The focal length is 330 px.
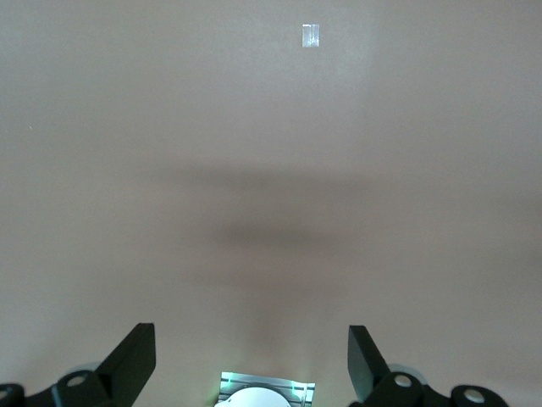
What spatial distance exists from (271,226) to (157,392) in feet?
1.532

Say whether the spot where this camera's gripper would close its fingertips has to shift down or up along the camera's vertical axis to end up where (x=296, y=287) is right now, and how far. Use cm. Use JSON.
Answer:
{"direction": "down", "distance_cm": 8.9}

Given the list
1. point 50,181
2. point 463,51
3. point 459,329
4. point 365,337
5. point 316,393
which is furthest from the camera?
point 316,393

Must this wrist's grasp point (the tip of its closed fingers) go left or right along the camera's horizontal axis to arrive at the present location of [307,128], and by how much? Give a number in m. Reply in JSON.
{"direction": "right", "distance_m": 0.065}

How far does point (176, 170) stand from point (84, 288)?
31.5 cm

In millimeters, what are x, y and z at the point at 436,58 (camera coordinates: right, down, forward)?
(243, -222, 486)

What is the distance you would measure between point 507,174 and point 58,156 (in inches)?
29.77

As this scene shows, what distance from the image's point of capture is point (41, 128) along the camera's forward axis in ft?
1.796

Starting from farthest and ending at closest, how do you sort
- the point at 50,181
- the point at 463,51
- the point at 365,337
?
the point at 50,181
the point at 463,51
the point at 365,337

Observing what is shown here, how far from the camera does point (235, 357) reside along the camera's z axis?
674 millimetres

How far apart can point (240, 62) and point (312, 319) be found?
1.563 ft

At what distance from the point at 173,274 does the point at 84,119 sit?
1.017 feet

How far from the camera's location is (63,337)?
68.0 cm

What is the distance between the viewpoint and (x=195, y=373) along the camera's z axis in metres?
0.692

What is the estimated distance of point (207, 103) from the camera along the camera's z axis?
0.522m

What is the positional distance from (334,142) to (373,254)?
0.215m

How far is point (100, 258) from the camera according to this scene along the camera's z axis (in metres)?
0.618

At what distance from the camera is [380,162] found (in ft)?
1.762

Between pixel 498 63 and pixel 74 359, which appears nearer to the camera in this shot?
pixel 498 63

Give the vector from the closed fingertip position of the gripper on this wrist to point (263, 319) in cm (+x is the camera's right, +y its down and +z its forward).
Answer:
(-0.9, 15.7, 47.7)

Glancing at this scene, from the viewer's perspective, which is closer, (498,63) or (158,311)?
(498,63)

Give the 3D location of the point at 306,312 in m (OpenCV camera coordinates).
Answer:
(0.063, 0.202, 0.631)

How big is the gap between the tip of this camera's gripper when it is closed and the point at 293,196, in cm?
40.8

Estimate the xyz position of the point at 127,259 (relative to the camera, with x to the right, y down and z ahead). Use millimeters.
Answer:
(-275, 97, 615)

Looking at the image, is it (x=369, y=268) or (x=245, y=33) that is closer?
(x=245, y=33)

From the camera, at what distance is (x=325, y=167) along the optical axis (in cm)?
54.4

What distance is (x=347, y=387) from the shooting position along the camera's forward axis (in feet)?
2.241
